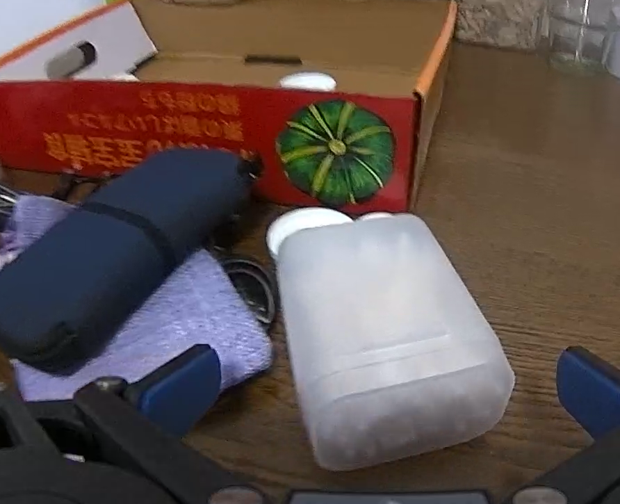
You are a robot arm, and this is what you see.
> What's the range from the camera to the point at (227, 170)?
23.9 cm.
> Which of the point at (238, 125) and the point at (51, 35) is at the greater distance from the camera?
The point at (51, 35).
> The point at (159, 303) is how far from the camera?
20.1 cm.
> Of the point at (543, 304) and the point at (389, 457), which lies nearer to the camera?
The point at (389, 457).
